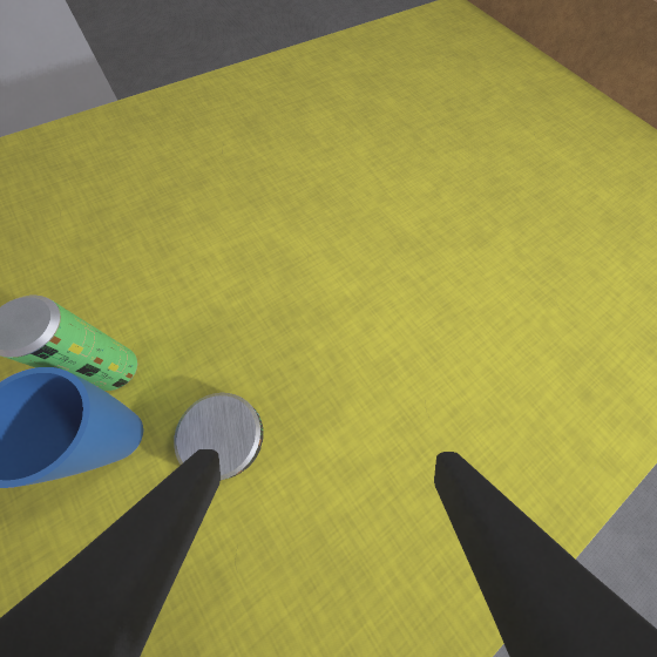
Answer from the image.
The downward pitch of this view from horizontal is 67 degrees.
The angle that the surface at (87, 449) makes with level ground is 86 degrees.
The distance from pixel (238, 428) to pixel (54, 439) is 16.5 centimetres.
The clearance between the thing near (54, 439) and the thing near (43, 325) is 0.8 centimetres.
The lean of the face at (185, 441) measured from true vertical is 90 degrees.
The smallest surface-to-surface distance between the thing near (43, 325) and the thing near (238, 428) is 8.5 centimetres.
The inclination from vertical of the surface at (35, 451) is 8 degrees.
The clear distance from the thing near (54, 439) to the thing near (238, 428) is 3.9 centimetres.
